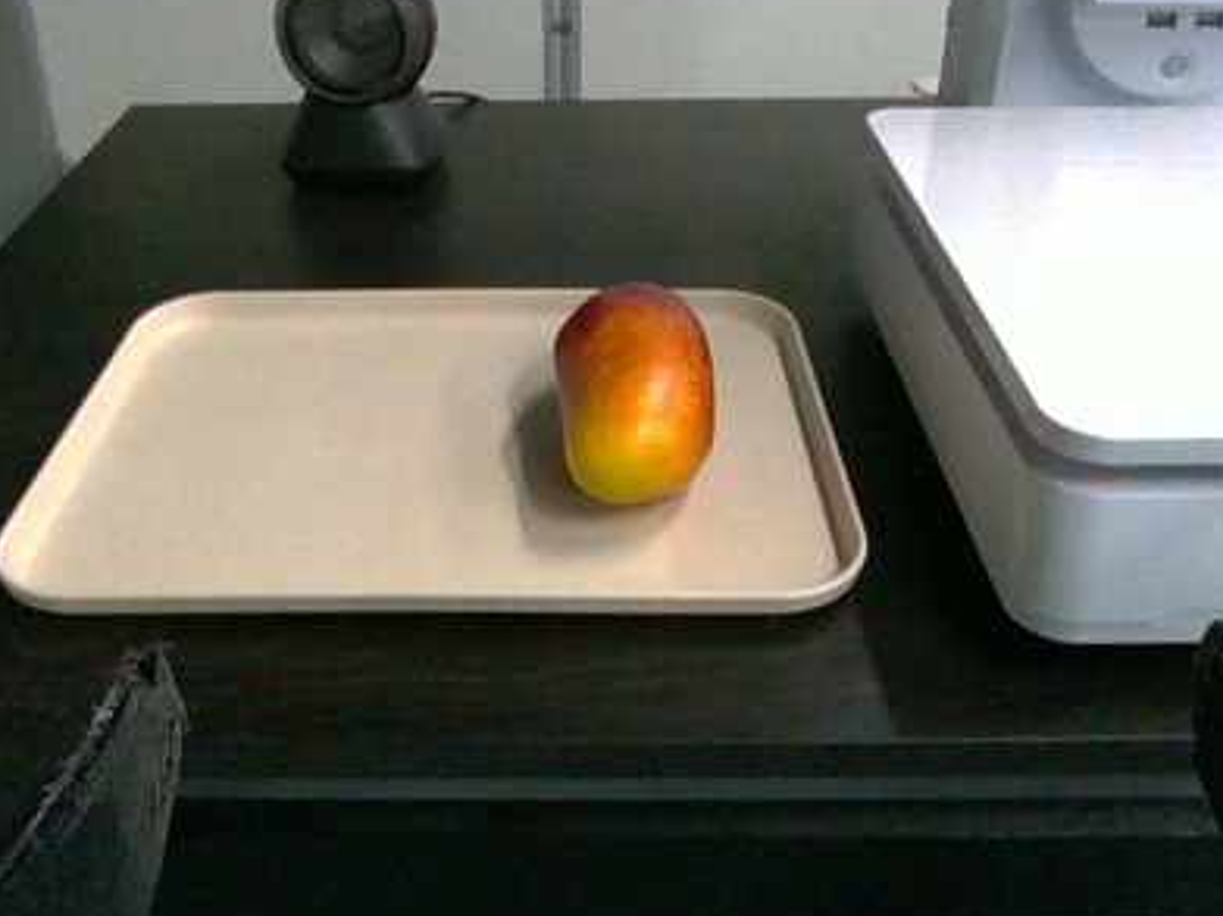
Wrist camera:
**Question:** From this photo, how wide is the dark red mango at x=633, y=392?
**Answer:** approximately 58 mm

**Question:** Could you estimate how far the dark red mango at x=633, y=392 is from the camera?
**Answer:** approximately 445 mm

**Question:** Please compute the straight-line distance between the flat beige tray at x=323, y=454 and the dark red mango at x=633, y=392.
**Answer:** approximately 134 mm

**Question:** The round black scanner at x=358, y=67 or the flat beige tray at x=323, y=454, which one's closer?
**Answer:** the flat beige tray

